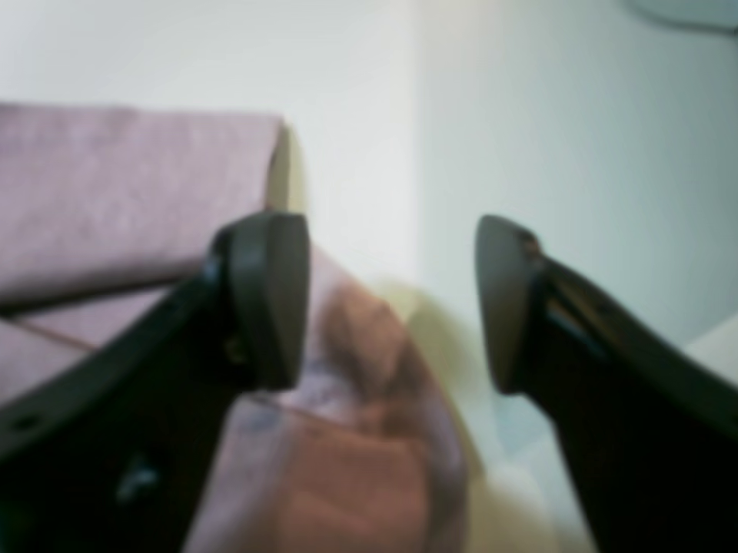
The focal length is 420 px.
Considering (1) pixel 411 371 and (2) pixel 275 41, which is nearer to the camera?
(1) pixel 411 371

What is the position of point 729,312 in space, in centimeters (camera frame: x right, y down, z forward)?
(13.9, 1.4, 15.4)

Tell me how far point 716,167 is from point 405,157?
0.443ft

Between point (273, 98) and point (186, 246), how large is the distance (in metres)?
0.068

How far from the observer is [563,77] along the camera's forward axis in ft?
0.588

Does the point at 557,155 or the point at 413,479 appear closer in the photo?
the point at 413,479

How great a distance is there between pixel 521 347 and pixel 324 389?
71 millimetres

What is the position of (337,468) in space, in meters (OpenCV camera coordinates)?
(-0.009, 0.057, 0.126)

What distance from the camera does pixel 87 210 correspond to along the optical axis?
147 mm

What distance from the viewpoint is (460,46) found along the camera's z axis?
0.592ft

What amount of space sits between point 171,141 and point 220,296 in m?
0.100

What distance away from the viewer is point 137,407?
0.214 ft

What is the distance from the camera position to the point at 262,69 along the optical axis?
170mm

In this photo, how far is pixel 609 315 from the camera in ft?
0.235

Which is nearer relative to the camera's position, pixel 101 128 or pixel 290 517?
pixel 290 517

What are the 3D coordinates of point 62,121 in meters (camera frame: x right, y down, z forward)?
(-0.110, -0.056, 0.157)

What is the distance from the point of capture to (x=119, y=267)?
0.142m

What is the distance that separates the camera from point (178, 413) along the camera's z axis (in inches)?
2.91

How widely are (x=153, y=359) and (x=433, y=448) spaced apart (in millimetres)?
93

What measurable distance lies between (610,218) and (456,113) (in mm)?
75

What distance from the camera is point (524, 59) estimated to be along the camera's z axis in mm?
181
